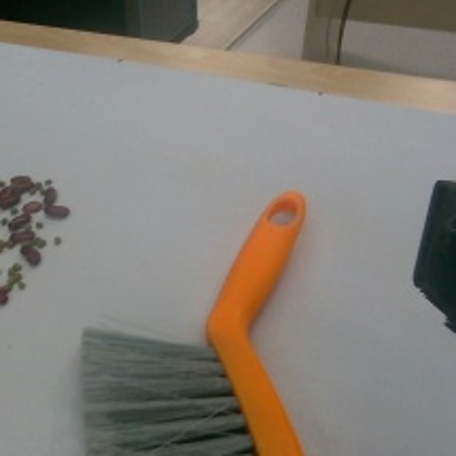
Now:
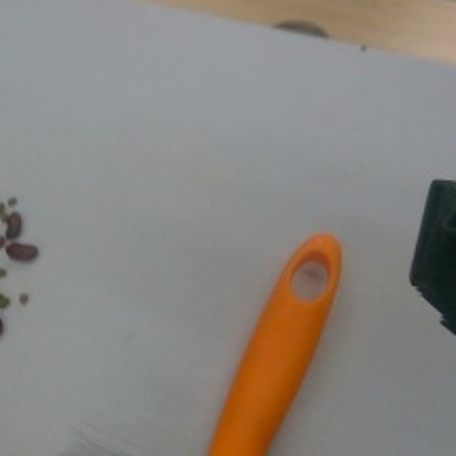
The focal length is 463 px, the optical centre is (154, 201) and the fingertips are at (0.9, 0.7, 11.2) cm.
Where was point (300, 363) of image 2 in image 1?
[277, 263]
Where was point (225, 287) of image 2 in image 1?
[218, 231]
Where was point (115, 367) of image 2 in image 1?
[131, 282]
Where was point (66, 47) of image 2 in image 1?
[91, 91]
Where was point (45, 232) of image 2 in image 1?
[75, 200]
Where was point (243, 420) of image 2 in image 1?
[233, 298]
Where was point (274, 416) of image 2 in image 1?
[258, 299]
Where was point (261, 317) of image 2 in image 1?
[246, 240]
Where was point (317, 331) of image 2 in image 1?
[289, 245]
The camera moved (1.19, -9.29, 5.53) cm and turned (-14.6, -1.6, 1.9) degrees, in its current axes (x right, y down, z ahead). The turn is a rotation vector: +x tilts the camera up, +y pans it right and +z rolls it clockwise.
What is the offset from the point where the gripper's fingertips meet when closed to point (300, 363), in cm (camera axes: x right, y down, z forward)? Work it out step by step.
Match in image 1: (277, 263)
Lens distortion: small
Without the rotation = (277, 263) rotated by (14.6, 1.6, -1.9) degrees = (291, 140)
Parallax in y = 140 − 363 = -223 px
Pixels from centre = 140 − 201 = -61 px
Depth = (focal length × move down − pixels from centre × move ahead) ÷ parallax = (463 × (-9.29) − (-61) × 5.53) ÷ (-223) = (-4301.27 − (-337.33)) ÷ (-223) = -3963.94 ÷ (-223) = 17.8 cm
Right of the camera = (x − centre x) × depth ÷ focal length = (300 − 154) × 17.8 ÷ 463 = 5.6 cm
Down from the camera = (y − centre y) × depth ÷ focal length = (363 − 201) × 17.8 ÷ 463 = 6.2 cm
From the fingertips = (right, down, depth) − fingertips = (5.6, 6.2, 17.8) − (0.9, 0.7, 11.2) = (4.7, 5.5, 6.6) cm
Is that point where the fingertips would close? no
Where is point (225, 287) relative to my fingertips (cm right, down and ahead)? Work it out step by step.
Match in image 1: (218, 231)
Lens distortion: small
Without the rotation = (218, 231) rotated by (14.6, 1.6, -1.9) degrees = (231, 109)
Parallax in y = 109 − 287 = -178 px
Pixels from centre = 109 − 201 = -92 px
Depth = (focal length × move down − pixels from centre × move ahead) ÷ parallax = (463 × (-9.29) − (-92) × 5.53) ÷ (-178) = (-4301.27 − (-508.76)) ÷ (-178) = -3792.51 ÷ (-178) = 21.3 cm
Right of the camera = (x − centre x) × depth ÷ focal length = (225 − 154) × 21.3 ÷ 463 = 3.3 cm
Down from the camera = (y − centre y) × depth ÷ focal length = (287 − 201) × 21.3 ÷ 463 = 4.0 cm
From the fingertips = (right, down, depth) − fingertips = (3.3, 4.0, 21.3) − (0.9, 0.7, 11.2) = (2.4, 3.3, 10.1) cm
Is that point where the fingertips would close? no
